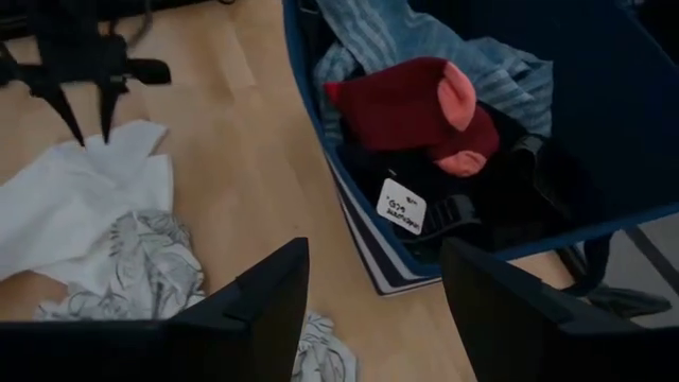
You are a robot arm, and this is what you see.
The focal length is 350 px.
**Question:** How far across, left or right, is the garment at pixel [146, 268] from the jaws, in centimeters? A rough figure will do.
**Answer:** left 23 cm

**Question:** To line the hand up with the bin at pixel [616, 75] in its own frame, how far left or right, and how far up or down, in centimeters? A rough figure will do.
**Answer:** right 24 cm / up 5 cm

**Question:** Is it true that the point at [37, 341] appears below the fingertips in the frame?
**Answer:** yes

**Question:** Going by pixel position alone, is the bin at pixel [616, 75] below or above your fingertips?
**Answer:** above

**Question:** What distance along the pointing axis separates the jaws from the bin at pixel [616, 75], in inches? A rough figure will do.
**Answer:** approx. 9 in

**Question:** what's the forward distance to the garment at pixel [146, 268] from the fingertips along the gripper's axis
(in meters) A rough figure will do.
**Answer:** approx. 0.24 m

